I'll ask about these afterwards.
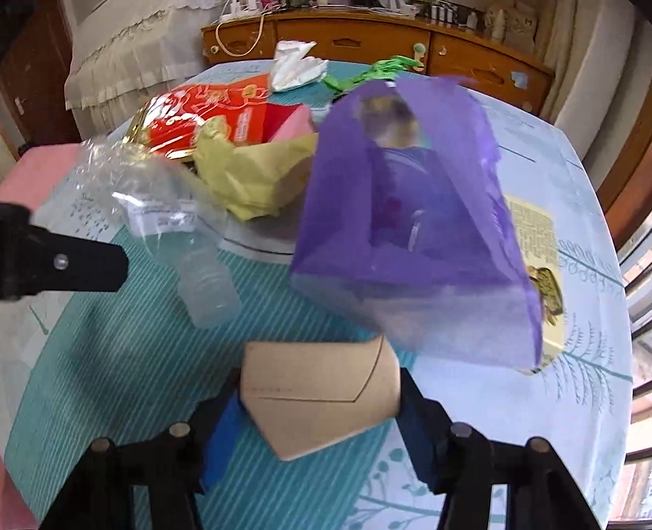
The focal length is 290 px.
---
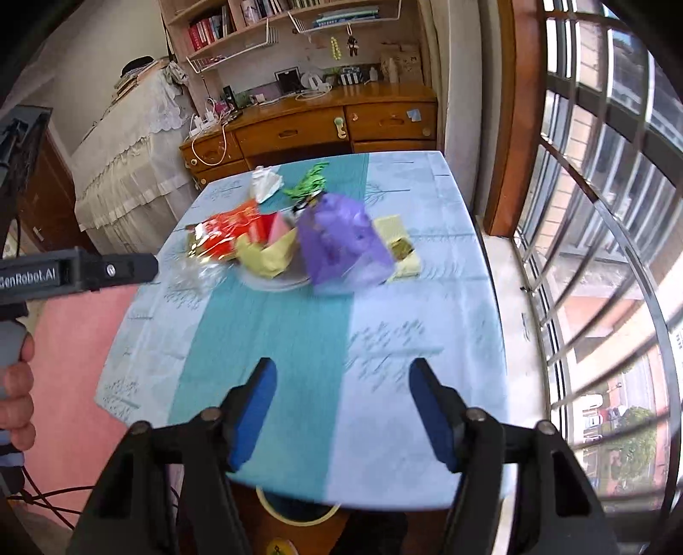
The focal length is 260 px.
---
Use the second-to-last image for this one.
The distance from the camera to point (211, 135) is 15.4 cm.
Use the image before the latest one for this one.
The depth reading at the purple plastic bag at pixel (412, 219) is 8.4 cm.
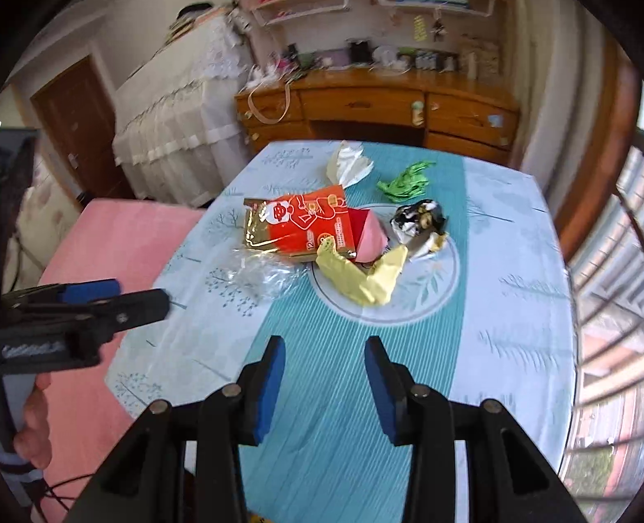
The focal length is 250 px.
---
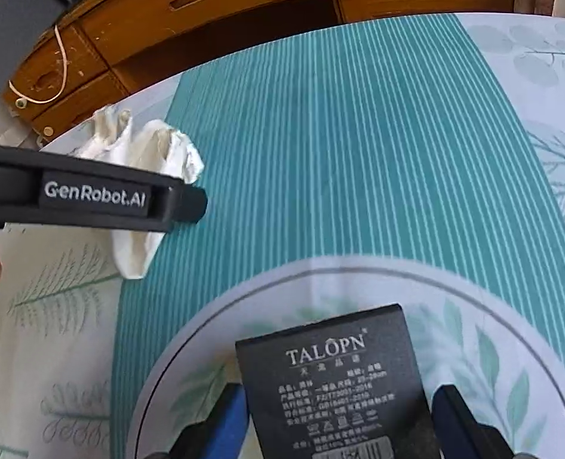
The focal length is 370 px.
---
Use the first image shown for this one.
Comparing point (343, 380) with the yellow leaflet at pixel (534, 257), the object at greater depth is the yellow leaflet at pixel (534, 257).
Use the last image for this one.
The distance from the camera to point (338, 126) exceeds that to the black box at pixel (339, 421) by 9.4 cm.
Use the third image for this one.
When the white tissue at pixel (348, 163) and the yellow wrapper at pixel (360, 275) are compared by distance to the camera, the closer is the yellow wrapper.
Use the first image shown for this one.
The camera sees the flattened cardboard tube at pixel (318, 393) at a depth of 9.6 cm.
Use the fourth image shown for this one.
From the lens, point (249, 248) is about 17.6 cm away.
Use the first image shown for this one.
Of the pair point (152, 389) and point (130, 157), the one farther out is point (130, 157).
